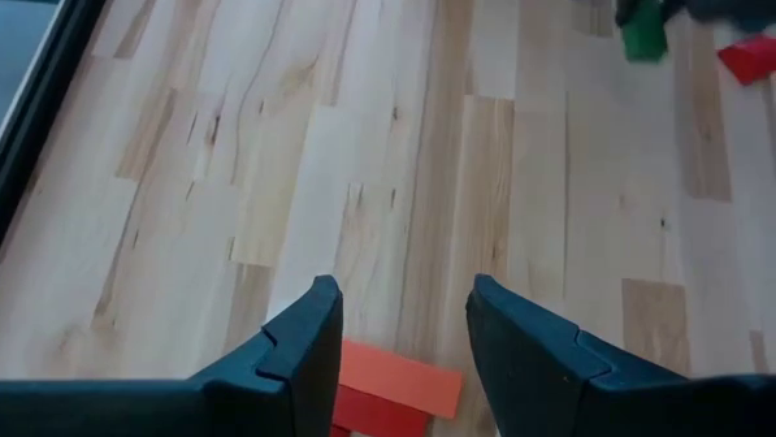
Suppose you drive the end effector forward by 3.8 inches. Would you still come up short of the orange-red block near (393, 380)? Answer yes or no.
yes
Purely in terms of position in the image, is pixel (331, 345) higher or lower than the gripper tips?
lower
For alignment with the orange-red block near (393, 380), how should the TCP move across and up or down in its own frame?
right by 0.4 inches, then down by 5.5 inches
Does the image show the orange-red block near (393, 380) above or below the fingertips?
below
